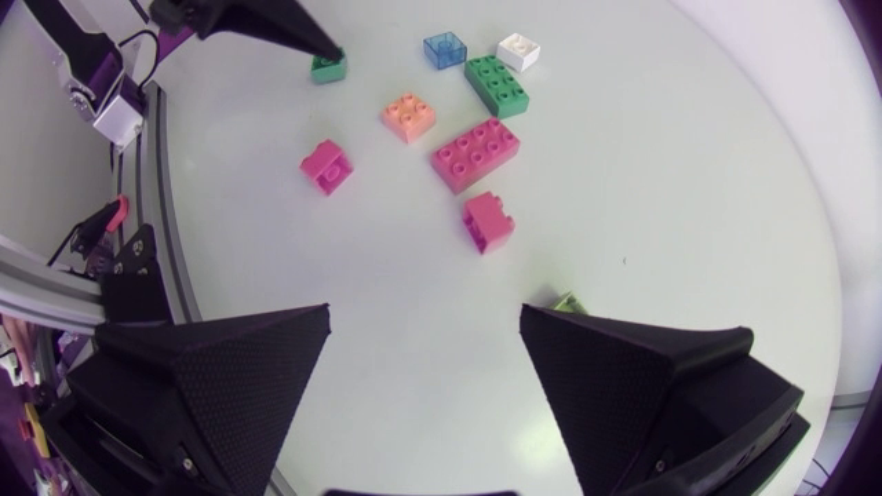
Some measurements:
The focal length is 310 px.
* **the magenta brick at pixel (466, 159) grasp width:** 35mm.
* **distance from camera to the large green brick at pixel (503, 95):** 240mm.
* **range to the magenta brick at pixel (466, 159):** 223mm.
